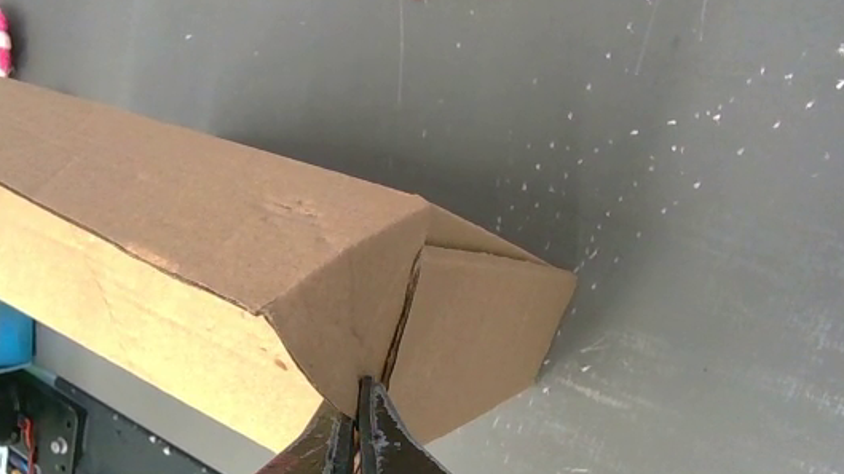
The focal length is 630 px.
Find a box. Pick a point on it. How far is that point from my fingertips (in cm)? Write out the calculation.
Where the fingertips would meet: pixel (359, 395), depth ≈ 14.9 cm
Box: pixel (249, 280), depth ≈ 13.0 cm
Ahead = object depth - fingertip depth = 13.0 - 14.9 = -1.9 cm
Right of the fingertips ≈ -2.2 cm
Down from the fingertips ≈ -2.6 cm
Distance = √(ahead² + right² + down²) = √((-1.9)² + (-2.2)² + (-2.6)²) = 3.9 cm
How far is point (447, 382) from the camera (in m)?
0.20
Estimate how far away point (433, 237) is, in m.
0.17
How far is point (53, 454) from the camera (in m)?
0.53
